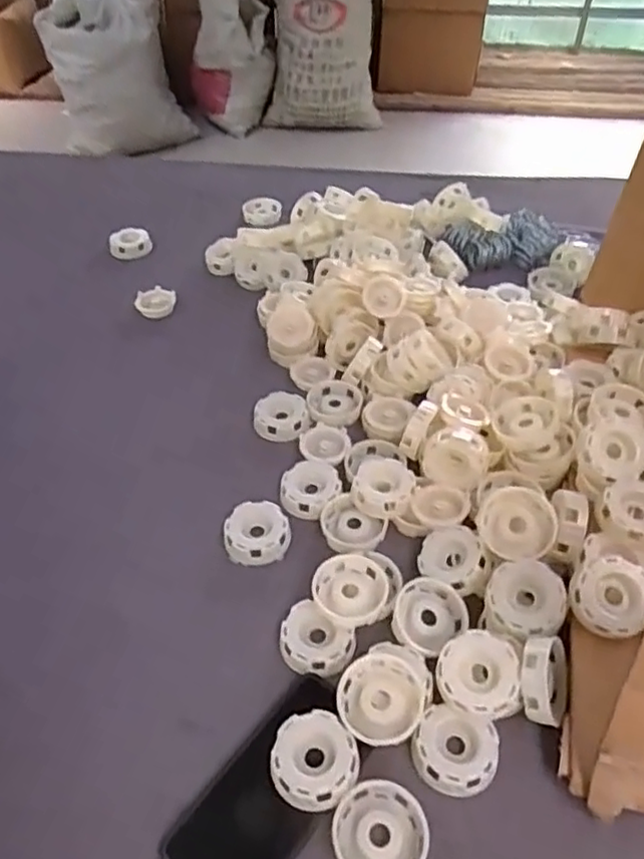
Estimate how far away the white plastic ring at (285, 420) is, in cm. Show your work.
Edges: (252, 417), (309, 417)
Real size ~ 6.3 cm
Size in pixels = 309 - 252 = 57 px
Focal length ~ 660 px
Depth = focal length * real size / size in pixels = 660 * 6.3 / 57 = 72.9 cm
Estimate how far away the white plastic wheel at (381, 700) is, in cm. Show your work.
Edges: (381, 653), (381, 746)
Real size ~ 7.0 cm
Size in pixels = 746 - 653 = 93 px
Depth = focal length * real size / size in pixels = 660 * 7.0 / 93 = 49.7 cm
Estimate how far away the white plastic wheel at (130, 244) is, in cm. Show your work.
Edges: (108, 244), (153, 244)
Real size ~ 6.9 cm
Size in pixels = 153 - 108 = 45 px
Depth = focal length * real size / size in pixels = 660 * 6.9 / 45 = 101.2 cm
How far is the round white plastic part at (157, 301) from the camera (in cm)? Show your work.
Edges: (133, 302), (176, 302)
Real size ~ 5.8 cm
Size in pixels = 176 - 133 = 43 px
Depth = focal length * real size / size in pixels = 660 * 5.8 / 43 = 89.0 cm
